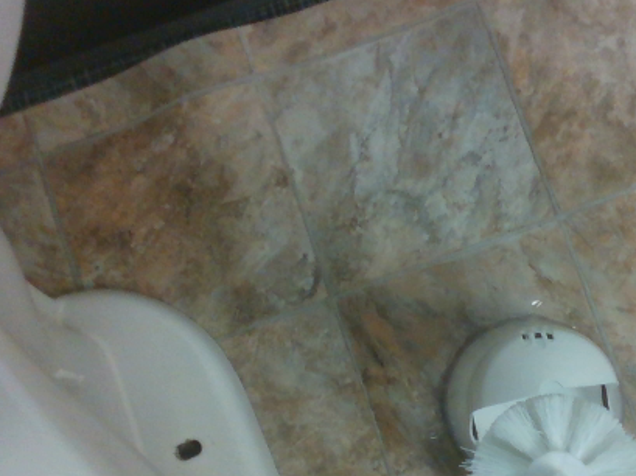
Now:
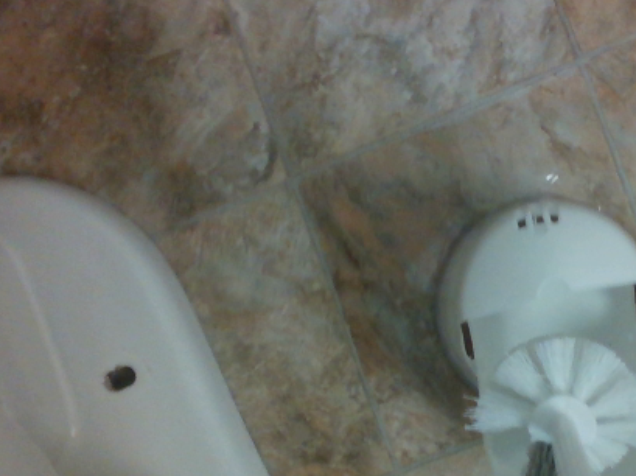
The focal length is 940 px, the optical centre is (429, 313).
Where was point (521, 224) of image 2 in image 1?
[524, 337]
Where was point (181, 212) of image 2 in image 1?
[241, 320]
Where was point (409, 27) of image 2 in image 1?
[428, 186]
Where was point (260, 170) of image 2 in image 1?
[306, 289]
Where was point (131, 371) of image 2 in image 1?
[198, 443]
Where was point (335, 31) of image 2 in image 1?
[370, 187]
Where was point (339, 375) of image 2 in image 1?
[365, 451]
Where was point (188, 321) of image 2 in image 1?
[245, 407]
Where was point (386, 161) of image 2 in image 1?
[407, 285]
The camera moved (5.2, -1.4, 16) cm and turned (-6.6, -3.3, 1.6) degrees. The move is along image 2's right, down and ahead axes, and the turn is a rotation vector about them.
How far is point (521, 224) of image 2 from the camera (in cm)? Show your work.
Same point in image 1: (524, 337)
Lens distortion: small
With the camera's turn undone = (524, 337) rotated by (6.6, 3.3, -1.6) degrees = (579, 225)
Shift in x = 579 - 521 = 58 px
Pixels from centre = 579 - 429 = 150 px
Depth = (focal length · move right - pixels from centre · move ahead) / shift = (940 · 5.2 - 150 · 16) / 58 = (4888 - 2400) / 58 = 2488 / 58 = 42.9 cm
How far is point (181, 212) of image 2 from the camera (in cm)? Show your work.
Same point in image 1: (241, 320)
Lens distortion: small
With the camera's turn undone = (241, 320) rotated by (6.6, 3.3, -1.6) degrees = (295, 216)
Shift in x = 295 - 181 = 114 px
Pixels from centre = 295 - 429 = -134 px
Depth = (focal length · move right - pixels from centre · move ahead) / shift = (940 · 5.2 - (-134) · 16) / 114 = (4888 - (-2144)) / 114 = 7032 / 114 = 61.7 cm
